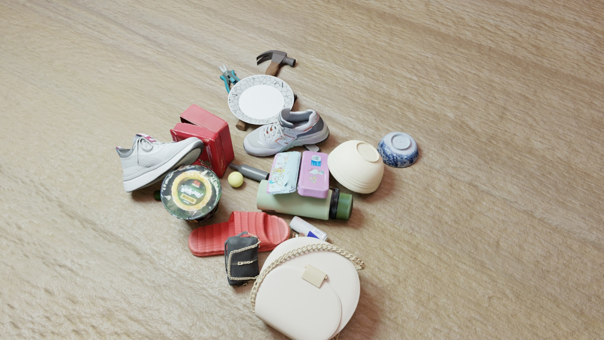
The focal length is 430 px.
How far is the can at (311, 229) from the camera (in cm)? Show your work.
Edge pixels: (291, 220), (326, 241)
True size parallel to the image plane ≈ 9.9 cm
Size in pixels = √((326 − 291)² + (241 − 220)²) = 41 px
Distance = focal length × true size / size in pixels = 430 × 9.9 / 41 = 103.8 cm
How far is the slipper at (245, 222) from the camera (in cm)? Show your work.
Edge pixels: (188, 237), (290, 229)
True size parallel to the image plane ≈ 24.3 cm
Size in pixels = √((290 − 188)² + (237 − 229)²) = 102 px
Distance = focal length × true size / size in pixels = 430 × 24.3 / 102 = 102.4 cm
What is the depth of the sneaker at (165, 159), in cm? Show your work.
Edge pixels: (123, 184), (203, 144)
True size parallel to the image plane ≈ 22.2 cm
Size in pixels = √((203 − 123)² + (184 − 144)²) = 89 px
Distance = focal length × true size / size in pixels = 430 × 22.2 / 89 = 107.3 cm
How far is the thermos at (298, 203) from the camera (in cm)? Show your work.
Edge pixels: (256, 195), (352, 206)
True size parallel to the image plane ≈ 23.8 cm
Size in pixels = √((352 − 256)² + (206 − 195)²) = 97 px
Distance = focal length × true size / size in pixels = 430 × 23.8 / 97 = 105.5 cm
